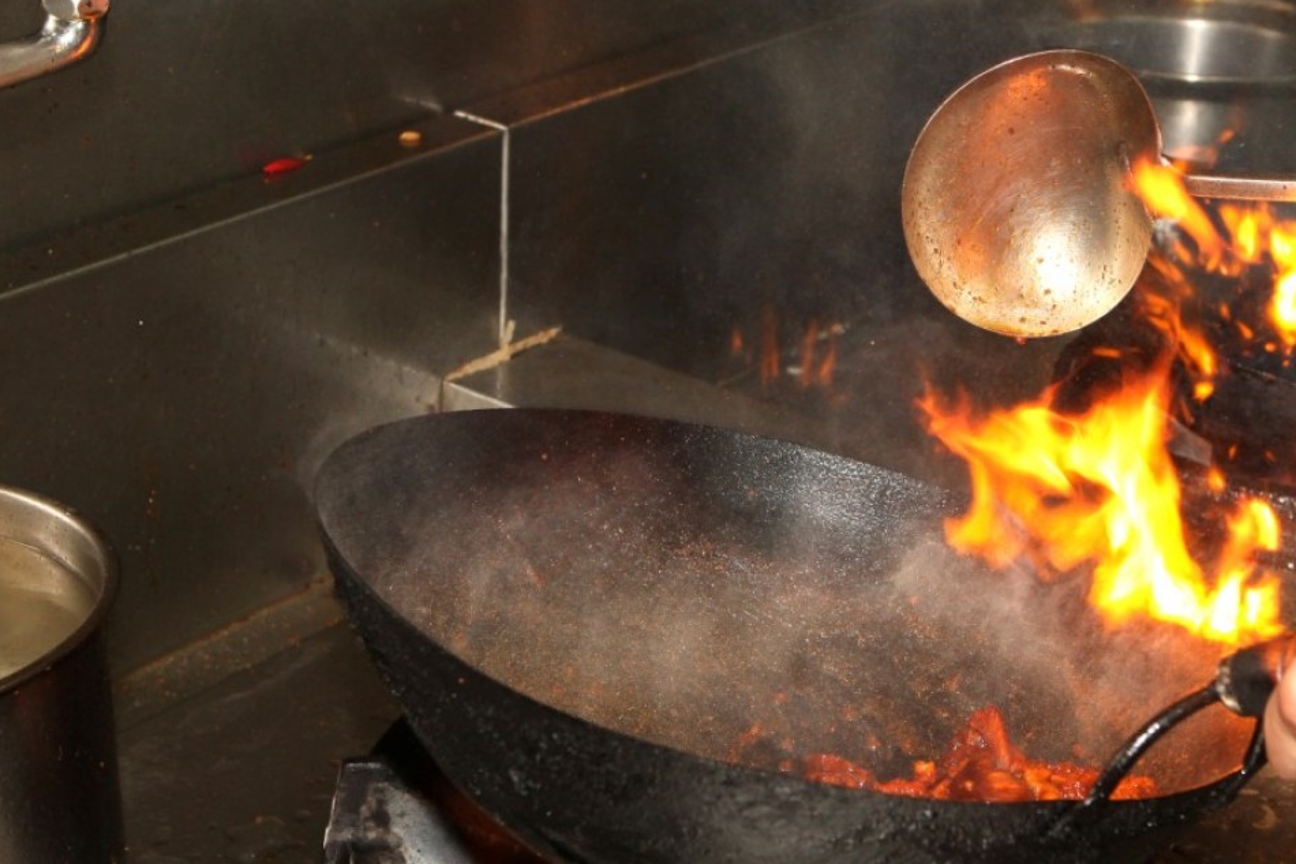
<question>Which of these two is further from the camera: the metal ladle @ (1090, 235), the stainless steel pot @ (1223, 66)? Tell me briefly.</question>
<answer>Looks like the stainless steel pot.</answer>
<question>So how far is the metal ladle @ (1090, 235) from the wok @ (745, 669) (metres)? Round it. Tell me briefly.</question>
<answer>The distance is about 0.3 metres.</answer>
